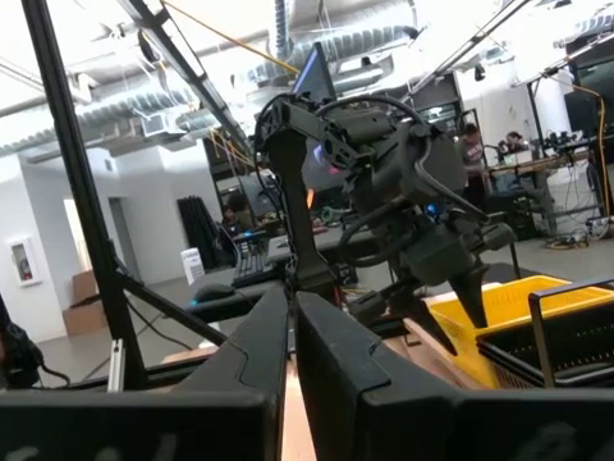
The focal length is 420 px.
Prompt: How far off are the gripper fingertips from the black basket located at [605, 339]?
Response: 17.7in

